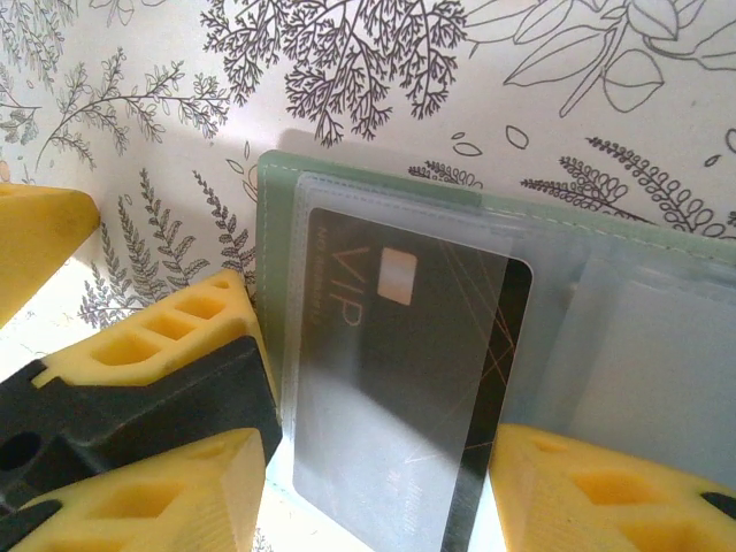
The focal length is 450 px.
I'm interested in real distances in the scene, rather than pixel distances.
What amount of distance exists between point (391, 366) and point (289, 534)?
0.086 metres

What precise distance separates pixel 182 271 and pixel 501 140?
0.115m

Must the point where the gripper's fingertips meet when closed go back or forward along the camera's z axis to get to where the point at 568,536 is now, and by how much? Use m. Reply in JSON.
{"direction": "back", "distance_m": 0.033}

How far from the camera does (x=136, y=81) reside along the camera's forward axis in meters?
0.149

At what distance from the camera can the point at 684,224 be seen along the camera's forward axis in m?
0.075

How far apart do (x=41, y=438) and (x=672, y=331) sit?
0.103 m

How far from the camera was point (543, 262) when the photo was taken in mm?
82

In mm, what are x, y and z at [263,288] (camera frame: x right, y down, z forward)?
(-30, 3, 126)

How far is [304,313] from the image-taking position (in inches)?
4.56

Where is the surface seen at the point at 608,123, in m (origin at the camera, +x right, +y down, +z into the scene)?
(0.042, -0.027, 0.079)

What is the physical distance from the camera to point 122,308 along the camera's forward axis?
0.180m

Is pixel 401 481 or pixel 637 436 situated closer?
pixel 637 436

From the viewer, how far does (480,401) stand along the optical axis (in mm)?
93

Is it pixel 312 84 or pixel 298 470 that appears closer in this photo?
pixel 312 84

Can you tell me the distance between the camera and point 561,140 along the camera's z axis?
0.083 m

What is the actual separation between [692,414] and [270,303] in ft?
0.317

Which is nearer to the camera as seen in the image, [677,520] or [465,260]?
[677,520]

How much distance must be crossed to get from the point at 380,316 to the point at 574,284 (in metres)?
0.042

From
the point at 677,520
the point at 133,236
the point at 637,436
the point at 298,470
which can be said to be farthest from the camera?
the point at 133,236

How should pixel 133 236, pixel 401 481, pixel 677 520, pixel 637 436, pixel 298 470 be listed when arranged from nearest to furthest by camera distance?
pixel 677 520, pixel 637 436, pixel 401 481, pixel 298 470, pixel 133 236

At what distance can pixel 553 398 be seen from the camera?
3.34 inches

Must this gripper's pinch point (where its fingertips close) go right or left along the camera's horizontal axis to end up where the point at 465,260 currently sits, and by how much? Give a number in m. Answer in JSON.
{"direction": "right", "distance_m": 0.017}

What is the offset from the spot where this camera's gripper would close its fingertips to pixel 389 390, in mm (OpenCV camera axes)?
(3, -9, 12)

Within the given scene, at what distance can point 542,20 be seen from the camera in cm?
8.1

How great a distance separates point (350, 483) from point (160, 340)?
0.208 feet

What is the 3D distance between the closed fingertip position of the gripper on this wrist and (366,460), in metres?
0.024

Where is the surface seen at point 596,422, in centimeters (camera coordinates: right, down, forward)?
(4.1, 2.7, 8.2)
